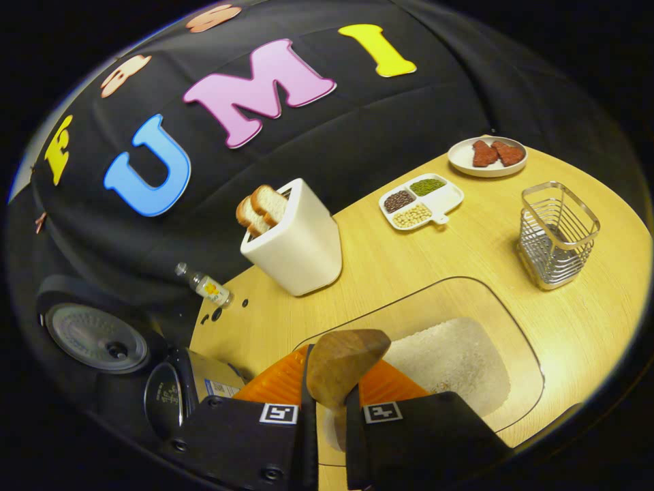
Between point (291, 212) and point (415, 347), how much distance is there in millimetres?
278

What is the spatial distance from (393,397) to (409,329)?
0.207m

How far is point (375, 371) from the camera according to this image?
0.315ft

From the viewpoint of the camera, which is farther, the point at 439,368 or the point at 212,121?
the point at 212,121

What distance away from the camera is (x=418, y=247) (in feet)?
1.140

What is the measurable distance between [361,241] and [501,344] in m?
0.345

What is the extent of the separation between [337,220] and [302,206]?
213 millimetres

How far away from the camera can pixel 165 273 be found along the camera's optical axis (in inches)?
24.88

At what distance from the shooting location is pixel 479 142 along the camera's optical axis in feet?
1.336

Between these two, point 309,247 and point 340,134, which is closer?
point 309,247

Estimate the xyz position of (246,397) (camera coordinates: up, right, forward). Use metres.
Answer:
(-0.076, -0.036, 0.070)

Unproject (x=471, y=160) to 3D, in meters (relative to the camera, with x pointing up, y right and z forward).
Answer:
(0.237, 0.351, 0.408)

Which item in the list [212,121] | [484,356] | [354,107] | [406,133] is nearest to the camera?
[484,356]

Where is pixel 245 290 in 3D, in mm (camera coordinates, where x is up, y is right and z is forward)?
(-148, -239, 599)

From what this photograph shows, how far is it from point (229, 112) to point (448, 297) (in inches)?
26.18

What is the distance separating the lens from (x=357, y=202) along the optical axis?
22.85 inches

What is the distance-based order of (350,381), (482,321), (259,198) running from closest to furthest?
(350,381), (482,321), (259,198)

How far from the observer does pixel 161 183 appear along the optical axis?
0.482 meters

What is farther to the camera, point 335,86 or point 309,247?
point 335,86

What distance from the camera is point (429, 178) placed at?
44.7cm

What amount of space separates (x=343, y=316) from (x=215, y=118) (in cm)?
62.1

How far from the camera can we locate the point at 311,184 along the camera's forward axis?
0.616 m

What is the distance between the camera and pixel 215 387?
0.201m
